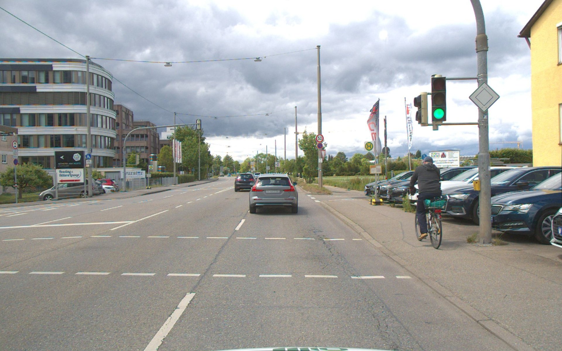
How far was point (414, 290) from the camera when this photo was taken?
6364 millimetres

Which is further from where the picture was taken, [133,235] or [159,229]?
[159,229]

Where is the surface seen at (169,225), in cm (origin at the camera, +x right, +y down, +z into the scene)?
(-347, 150, 1409)

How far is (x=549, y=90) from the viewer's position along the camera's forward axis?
21.6 m

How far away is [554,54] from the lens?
838 inches

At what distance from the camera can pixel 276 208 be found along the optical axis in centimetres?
1704

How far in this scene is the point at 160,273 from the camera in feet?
23.8

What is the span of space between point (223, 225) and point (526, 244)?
8208 millimetres

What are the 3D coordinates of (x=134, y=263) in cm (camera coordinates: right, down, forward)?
(-257, 148, 805)

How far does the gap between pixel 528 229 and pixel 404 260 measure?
108 inches

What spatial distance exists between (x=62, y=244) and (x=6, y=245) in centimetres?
151

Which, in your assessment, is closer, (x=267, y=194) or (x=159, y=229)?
(x=159, y=229)

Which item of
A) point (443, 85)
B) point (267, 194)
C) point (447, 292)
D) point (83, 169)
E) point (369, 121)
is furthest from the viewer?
point (83, 169)

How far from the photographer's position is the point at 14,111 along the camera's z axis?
261ft

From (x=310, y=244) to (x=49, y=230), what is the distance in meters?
8.14

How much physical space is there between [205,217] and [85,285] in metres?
10.1

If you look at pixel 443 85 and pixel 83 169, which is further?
pixel 83 169

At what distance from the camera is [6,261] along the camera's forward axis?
27.7ft

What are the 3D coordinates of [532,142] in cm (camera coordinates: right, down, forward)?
(1192, -140, 2279)

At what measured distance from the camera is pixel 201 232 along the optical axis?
1232cm

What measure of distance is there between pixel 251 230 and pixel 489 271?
7199 millimetres

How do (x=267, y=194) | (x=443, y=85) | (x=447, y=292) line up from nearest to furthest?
(x=447, y=292), (x=443, y=85), (x=267, y=194)

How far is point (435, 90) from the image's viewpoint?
9021 millimetres
